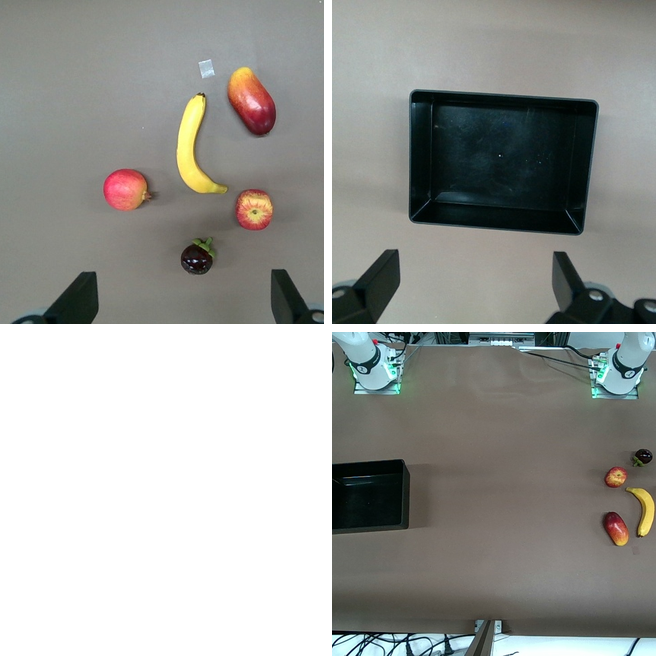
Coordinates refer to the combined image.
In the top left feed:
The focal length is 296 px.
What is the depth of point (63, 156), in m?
0.579
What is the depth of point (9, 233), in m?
0.613
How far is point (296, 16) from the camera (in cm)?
51.5
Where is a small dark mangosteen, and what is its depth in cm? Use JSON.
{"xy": [196, 258], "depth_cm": 55.0}
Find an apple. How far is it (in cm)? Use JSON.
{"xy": [255, 209], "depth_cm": 51.3}
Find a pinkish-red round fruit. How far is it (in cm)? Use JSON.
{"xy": [125, 189], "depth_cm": 51.7}
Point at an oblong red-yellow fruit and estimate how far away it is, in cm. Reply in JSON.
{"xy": [252, 101], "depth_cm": 49.0}
